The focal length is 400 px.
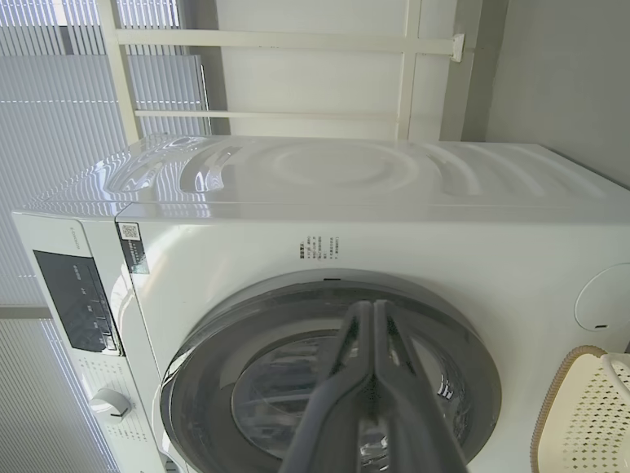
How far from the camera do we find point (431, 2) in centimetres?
102.5

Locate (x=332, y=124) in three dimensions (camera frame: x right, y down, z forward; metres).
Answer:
(0.052, -0.316, 1.145)

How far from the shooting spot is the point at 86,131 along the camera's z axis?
3.646 feet

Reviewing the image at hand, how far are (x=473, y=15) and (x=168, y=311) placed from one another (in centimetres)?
101.9

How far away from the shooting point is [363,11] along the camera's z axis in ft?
3.42

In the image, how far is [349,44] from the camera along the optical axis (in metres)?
1.05

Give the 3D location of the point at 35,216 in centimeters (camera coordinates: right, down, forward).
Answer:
(-28.2, -2.0, 43.1)

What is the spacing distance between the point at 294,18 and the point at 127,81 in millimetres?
439

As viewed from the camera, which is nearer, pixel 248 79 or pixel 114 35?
pixel 114 35

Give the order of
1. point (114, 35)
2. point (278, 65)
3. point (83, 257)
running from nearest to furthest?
point (83, 257) → point (114, 35) → point (278, 65)

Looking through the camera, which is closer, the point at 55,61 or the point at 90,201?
the point at 90,201

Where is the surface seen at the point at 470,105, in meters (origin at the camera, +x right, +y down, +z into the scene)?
(0.419, -0.352, 1.046)

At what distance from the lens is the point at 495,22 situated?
973 millimetres

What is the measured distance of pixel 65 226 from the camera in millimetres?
430

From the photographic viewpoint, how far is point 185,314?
18.16 inches

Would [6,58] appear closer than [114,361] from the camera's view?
No

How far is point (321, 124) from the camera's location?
1.15 m

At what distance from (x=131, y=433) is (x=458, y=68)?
1.09m

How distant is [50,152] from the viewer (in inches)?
44.61

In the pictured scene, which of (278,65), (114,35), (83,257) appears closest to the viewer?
(83,257)

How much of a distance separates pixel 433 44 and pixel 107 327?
3.314 feet

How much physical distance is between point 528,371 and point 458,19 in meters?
0.94

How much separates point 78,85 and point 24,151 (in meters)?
0.25
